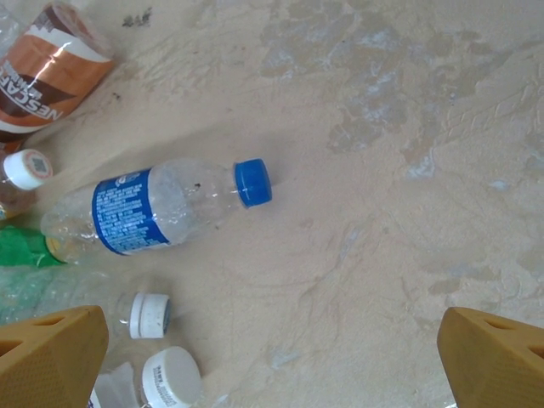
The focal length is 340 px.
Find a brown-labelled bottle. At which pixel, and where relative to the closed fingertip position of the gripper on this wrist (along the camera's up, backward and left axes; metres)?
[51,72], offset (0.132, -0.159, 0.167)

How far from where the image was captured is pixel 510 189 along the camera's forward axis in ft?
0.689

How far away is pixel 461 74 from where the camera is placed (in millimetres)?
227

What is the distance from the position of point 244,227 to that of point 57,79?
185mm

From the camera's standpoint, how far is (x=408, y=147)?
0.752 feet

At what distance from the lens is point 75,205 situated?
22.0 centimetres

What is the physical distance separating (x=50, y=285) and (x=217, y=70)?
0.672 ft

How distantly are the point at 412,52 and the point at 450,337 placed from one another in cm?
21.4

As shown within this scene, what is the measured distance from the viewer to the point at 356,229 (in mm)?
230

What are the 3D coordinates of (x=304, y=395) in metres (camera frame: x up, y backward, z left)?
(-0.130, -0.222, -0.023)

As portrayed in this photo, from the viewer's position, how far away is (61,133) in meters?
0.305

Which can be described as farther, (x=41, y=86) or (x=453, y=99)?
(x=41, y=86)

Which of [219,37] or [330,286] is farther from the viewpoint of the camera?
[219,37]

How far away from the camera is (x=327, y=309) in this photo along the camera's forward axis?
0.745 ft

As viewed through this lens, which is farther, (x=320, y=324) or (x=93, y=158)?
(x=93, y=158)

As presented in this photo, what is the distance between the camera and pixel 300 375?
0.225 meters

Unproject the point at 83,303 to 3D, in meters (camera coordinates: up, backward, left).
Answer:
(-0.083, -0.272, 0.153)

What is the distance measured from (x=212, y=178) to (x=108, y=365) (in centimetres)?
17.6
